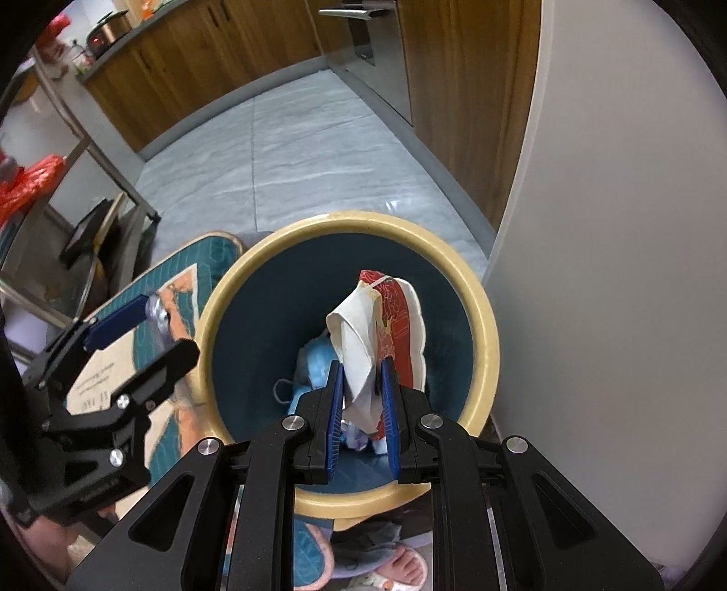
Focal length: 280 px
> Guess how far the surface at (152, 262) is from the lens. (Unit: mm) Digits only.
697
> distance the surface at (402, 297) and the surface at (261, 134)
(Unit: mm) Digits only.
1040
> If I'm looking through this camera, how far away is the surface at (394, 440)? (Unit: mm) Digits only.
75
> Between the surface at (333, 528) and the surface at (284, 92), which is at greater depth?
surface at (284, 92)
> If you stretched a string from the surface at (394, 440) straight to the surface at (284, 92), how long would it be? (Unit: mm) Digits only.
1486
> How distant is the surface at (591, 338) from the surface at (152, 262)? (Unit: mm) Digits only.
998
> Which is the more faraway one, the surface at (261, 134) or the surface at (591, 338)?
surface at (261, 134)
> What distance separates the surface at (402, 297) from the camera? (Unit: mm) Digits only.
149
